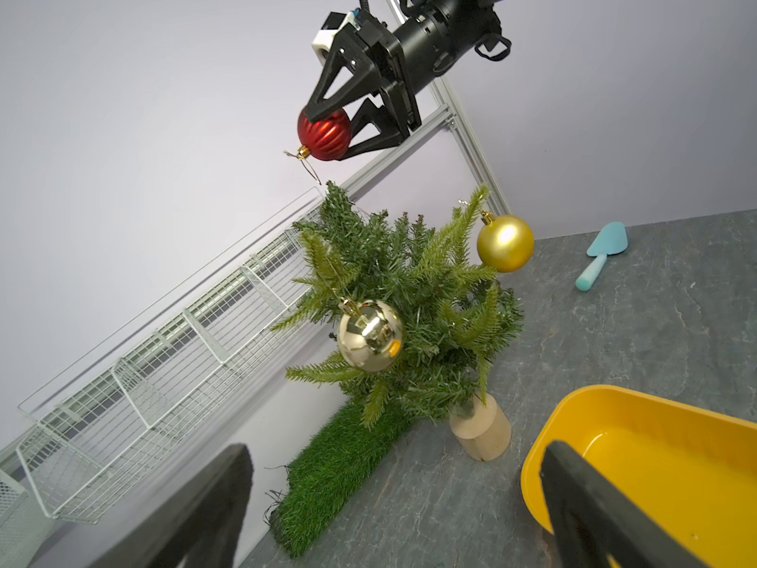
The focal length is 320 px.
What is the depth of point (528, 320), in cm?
62.2
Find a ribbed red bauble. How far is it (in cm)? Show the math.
Position in the image: (324, 137)
Opposite edges: (298, 134), (351, 134)
Apparent span = 351 - 298 = 53 px
Real span ≈ 5.4 cm
Distance = focal length * real span / apparent span = 320 * 5.4 / 53 = 32.6 cm
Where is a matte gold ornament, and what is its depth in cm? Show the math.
Position in the image: (506, 237)
Opposite edges: (477, 239), (534, 248)
Apparent span = sqrt((534 - 477)^2 + (248 - 239)^2) = 58 px
Real span ≈ 5.6 cm
Distance = focal length * real span / apparent span = 320 * 5.6 / 58 = 30.9 cm
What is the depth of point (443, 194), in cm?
86.8
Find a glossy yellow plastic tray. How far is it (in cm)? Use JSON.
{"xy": [737, 483], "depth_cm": 28.1}
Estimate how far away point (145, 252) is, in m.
0.533
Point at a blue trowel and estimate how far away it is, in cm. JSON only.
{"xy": [611, 241], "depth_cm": 64.3}
